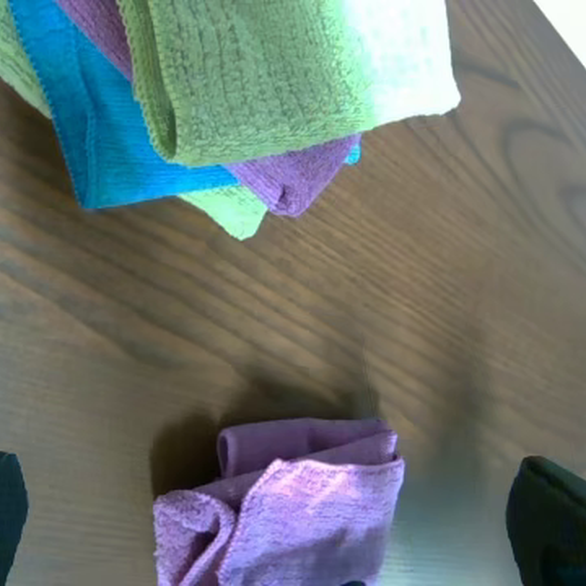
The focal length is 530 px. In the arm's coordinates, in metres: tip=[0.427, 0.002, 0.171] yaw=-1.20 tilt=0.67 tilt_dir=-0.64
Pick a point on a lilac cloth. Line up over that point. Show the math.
Lilac cloth: at (287, 178)
Going straight down, the gripper lands at: (41, 327)
Error right in the picture ~ 0.082 m
Error up in the picture ~ 0.067 m
Picture right, in the arm's axes = (cos(yaw), sin(yaw)) = (cos(-1.20), sin(-1.20)) = (0.362, -0.932)
Picture up, in the arm's axes = (-sin(yaw), cos(yaw)) = (0.932, 0.362)
Move = error right * picture right + error up * picture up = 0.082 * (0.362, -0.932) + 0.067 * (0.932, 0.362) = (0.092, -0.052) m
Goal = tip + move = (0.427, 0.002) + (0.092, -0.052) = (0.519, -0.050) m
Length of the move = sqrt(0.092**2 + (-0.052)**2) = 0.106 m
Already lined up (within 0.02 m)? 0.106 >= 0.02, so no
